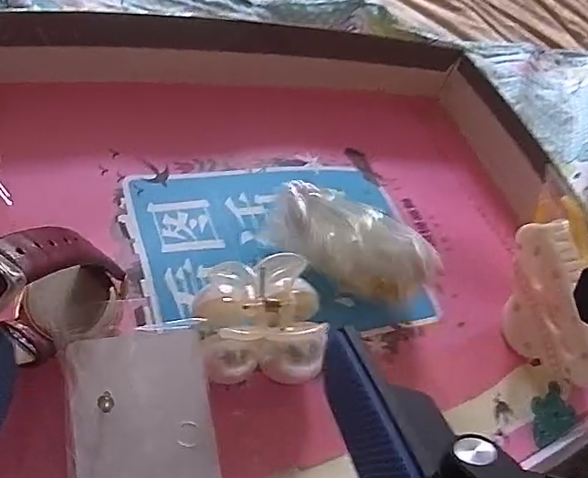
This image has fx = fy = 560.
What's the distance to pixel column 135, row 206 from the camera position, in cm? 21.1
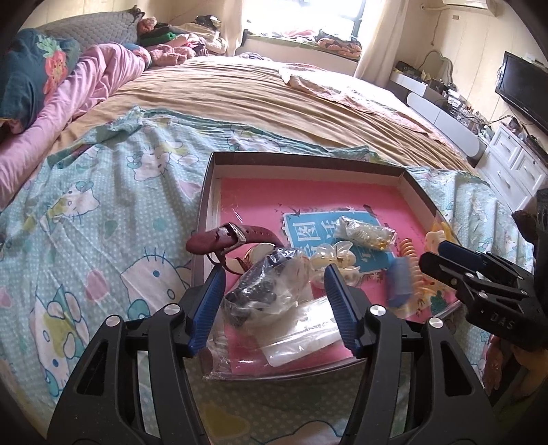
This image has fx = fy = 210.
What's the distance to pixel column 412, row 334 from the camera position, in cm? 6.0
